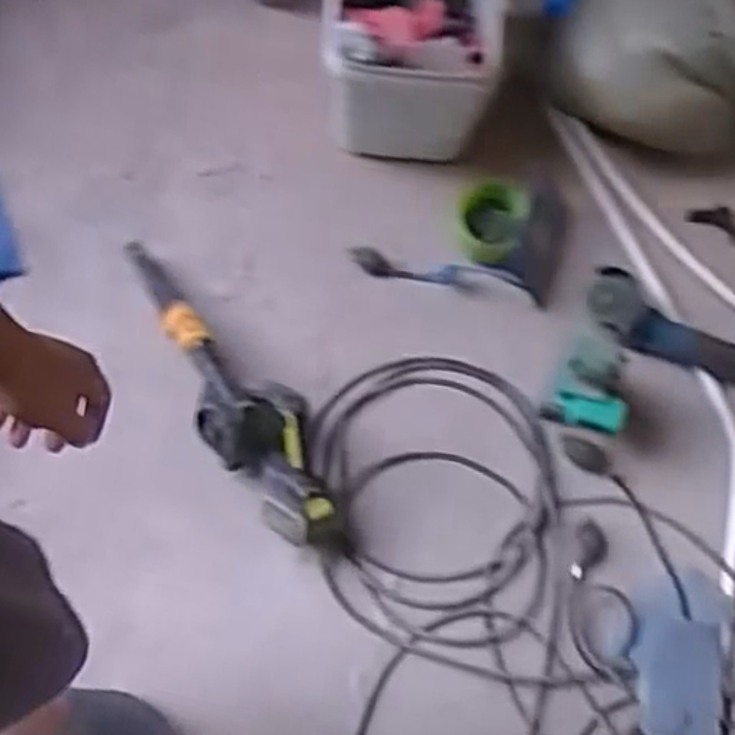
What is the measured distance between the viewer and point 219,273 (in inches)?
66.36

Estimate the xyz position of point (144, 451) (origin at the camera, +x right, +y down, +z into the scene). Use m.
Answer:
(-0.334, 0.126, 1.513)

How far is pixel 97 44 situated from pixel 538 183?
869mm

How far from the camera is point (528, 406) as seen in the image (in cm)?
160.2

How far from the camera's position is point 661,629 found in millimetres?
1464

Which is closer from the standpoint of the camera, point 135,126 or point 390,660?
point 390,660

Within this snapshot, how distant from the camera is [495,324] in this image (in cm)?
163.8

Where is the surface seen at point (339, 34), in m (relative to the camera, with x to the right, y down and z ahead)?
(-0.042, -0.505, 1.542)

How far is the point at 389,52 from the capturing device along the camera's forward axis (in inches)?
60.88

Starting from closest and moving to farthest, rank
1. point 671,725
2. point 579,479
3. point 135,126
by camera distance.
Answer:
point 671,725 < point 579,479 < point 135,126

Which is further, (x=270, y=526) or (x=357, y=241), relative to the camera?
(x=357, y=241)

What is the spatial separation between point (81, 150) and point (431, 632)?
1024 mm

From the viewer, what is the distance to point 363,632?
1464mm

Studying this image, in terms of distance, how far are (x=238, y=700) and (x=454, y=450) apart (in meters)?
0.496

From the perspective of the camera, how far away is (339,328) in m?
1.670

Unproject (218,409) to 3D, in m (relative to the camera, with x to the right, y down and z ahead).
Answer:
(-0.219, 0.062, 1.484)

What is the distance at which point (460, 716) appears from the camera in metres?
1.431

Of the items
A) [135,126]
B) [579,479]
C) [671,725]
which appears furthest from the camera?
[135,126]

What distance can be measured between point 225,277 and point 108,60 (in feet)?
1.735

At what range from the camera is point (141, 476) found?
1.509 meters

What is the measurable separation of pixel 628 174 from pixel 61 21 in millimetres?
1071

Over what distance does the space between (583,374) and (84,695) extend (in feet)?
2.778

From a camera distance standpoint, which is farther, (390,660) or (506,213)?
(506,213)
